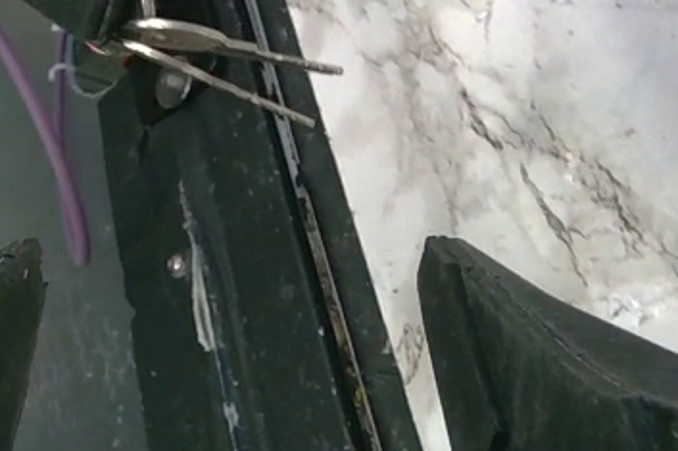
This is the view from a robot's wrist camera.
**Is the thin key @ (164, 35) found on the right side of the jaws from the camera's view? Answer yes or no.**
no

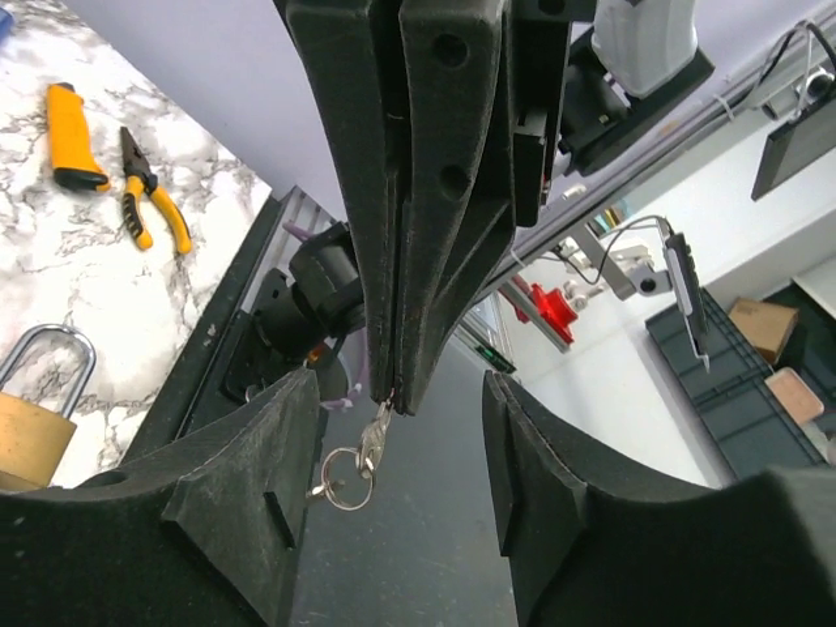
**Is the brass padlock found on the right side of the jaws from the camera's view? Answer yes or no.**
no

